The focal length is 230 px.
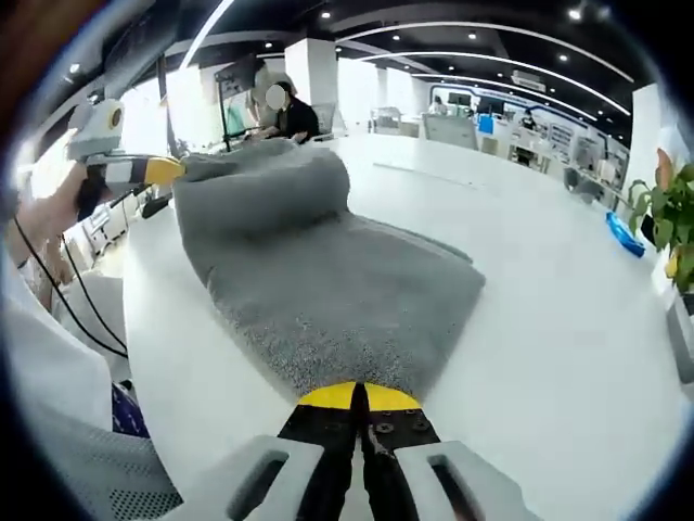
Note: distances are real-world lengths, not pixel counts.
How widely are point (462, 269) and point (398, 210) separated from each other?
15.3 centimetres

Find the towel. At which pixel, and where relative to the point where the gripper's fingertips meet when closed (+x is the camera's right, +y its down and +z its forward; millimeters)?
[326,282], offset (-33, -49, 51)

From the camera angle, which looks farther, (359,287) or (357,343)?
(359,287)

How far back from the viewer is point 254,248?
209mm

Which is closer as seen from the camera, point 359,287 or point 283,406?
point 283,406

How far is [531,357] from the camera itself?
12.7cm

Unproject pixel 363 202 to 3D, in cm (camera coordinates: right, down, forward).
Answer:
(1.3, -10.9, 33.1)

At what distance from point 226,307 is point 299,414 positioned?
124mm

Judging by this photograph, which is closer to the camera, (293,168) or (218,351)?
(218,351)

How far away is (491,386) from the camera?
0.118 m

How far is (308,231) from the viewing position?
237 millimetres

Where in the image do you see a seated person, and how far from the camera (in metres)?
[284,114], 1.611 metres

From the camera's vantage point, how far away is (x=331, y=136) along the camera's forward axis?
1.945 m

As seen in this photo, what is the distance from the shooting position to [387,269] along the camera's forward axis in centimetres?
18.6

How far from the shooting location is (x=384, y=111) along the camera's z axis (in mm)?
2342

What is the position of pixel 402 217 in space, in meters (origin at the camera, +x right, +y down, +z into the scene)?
(0.062, -0.075, 0.289)

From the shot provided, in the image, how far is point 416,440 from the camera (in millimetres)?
60

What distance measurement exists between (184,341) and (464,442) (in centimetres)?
22.0

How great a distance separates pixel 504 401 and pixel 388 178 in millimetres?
415
